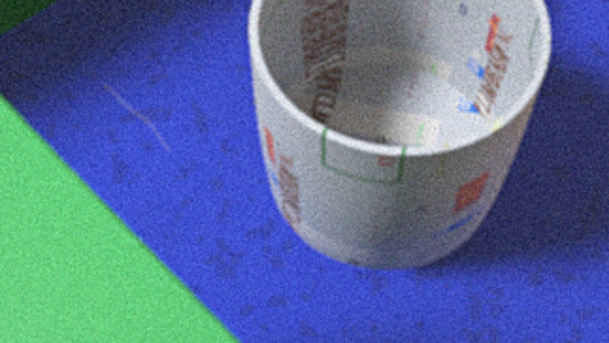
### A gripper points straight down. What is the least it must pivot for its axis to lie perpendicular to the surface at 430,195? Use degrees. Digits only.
89

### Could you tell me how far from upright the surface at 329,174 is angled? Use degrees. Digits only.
1

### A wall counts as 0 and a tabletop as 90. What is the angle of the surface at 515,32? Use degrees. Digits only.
1

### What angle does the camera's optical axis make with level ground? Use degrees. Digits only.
61

